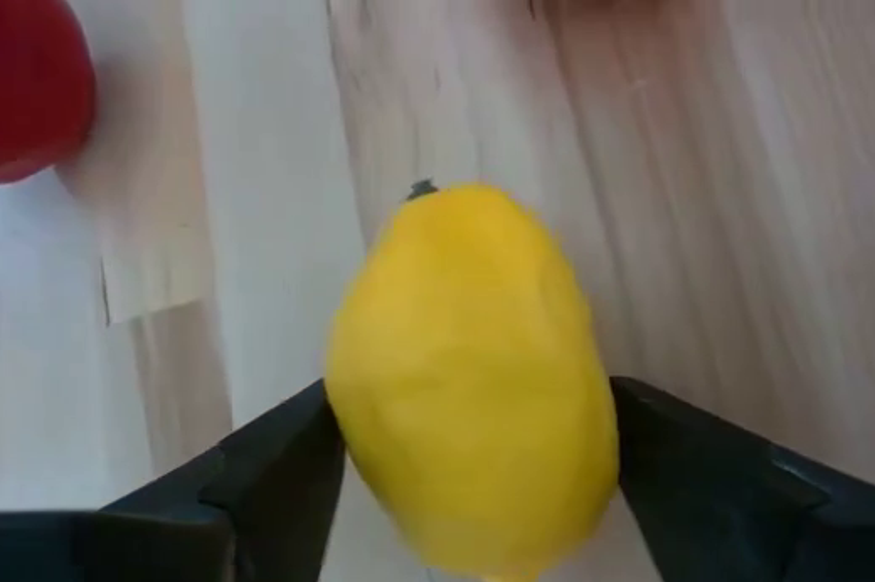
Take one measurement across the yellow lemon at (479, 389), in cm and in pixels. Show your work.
Actual size ≈ 4.2 cm
Edges: (344, 438), (598, 348)
Apparent size = √((598 - 344)² + (438 - 348)²) = 269 px
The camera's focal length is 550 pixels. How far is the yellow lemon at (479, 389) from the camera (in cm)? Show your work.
Distance from the camera = focal length · actual size / apparent size = 550 · 4.2 / 269 = 8.6 cm
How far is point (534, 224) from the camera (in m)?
0.088
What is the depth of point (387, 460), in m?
0.082
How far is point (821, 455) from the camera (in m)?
0.098
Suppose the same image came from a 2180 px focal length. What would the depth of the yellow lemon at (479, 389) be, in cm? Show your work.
Distance from the camera = focal length · actual size / apparent size = 2180 · 4.2 / 269 = 34.0 cm
